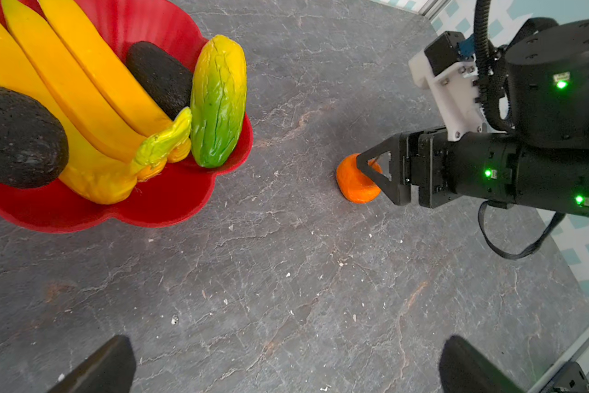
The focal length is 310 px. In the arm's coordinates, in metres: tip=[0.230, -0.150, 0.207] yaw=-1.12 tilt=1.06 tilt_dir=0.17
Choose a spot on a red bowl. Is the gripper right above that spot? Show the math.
Red bowl: at (130, 18)
Spot straight below the gripper: (174, 368)
Gap right in the picture ~ -0.101 m
Gap up in the picture ~ 0.304 m
Picture right, in the arm's axes = (cos(yaw), sin(yaw)) = (cos(-1.12), sin(-1.12)) = (0.436, -0.900)
Picture up, in the arm's axes = (-sin(yaw), cos(yaw)) = (0.900, 0.436)
Move = gap right * picture right + gap up * picture up = -0.101 * (0.436, -0.900) + 0.304 * (0.900, 0.436) = (0.230, 0.223) m
Goal = tip + move = (0.230, -0.150) + (0.230, 0.223) = (0.460, 0.073) m
Distance to move = sqrt(0.230**2 + 0.223**2) = 0.320 m
Lined up (within 0.02 m)? 0.320 >= 0.02, so no
